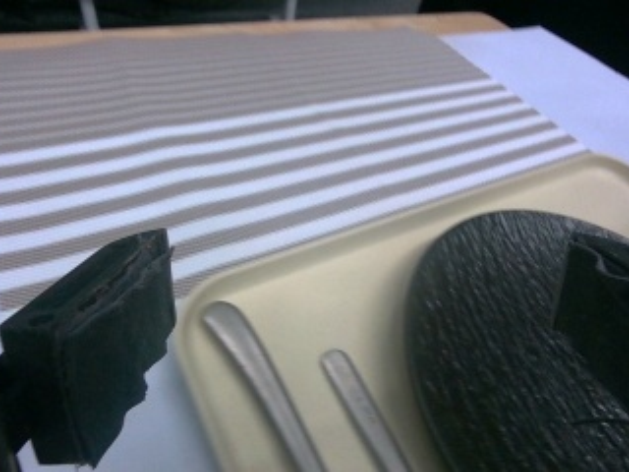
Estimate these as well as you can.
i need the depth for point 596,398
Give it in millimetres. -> 192 mm
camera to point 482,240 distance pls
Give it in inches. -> 9.5 in
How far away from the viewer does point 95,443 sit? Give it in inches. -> 2.6 in
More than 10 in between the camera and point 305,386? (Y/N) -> N
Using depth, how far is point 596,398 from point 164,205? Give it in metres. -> 0.242 m
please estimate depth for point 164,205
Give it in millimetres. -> 248 mm
